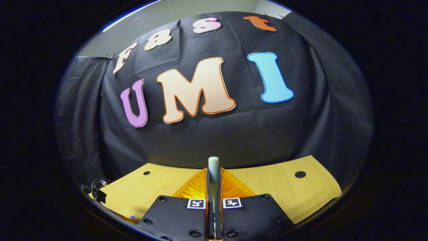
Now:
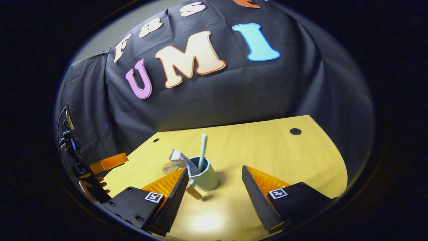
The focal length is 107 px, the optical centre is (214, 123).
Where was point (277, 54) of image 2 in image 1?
[291, 94]
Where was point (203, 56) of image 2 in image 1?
[211, 91]
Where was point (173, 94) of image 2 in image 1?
[171, 130]
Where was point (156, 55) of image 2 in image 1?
[158, 79]
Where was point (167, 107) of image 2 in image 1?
[162, 142]
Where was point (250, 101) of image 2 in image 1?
[256, 146]
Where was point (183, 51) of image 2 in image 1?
[189, 79]
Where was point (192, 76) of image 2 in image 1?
[196, 114]
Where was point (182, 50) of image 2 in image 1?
[188, 78]
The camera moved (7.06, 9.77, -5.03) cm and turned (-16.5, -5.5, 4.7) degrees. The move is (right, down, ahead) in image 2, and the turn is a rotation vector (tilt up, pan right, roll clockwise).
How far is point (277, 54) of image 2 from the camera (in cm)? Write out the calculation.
Same point in image 1: (291, 94)
Lens distortion: too large to triangulate
Depth ~ 35.5 cm
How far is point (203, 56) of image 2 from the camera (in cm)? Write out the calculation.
Same point in image 1: (211, 91)
Lens distortion: too large to triangulate
Depth ~ 46.3 cm
